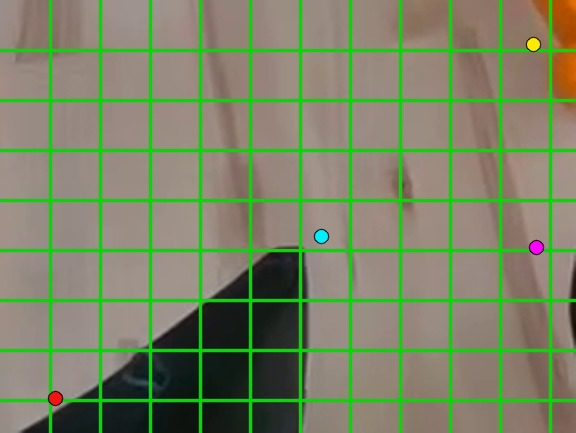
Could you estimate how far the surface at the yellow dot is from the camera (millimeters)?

370 mm

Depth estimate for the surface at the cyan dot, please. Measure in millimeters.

357 mm

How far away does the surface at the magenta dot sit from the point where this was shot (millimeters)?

350 mm

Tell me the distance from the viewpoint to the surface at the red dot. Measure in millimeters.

350 mm

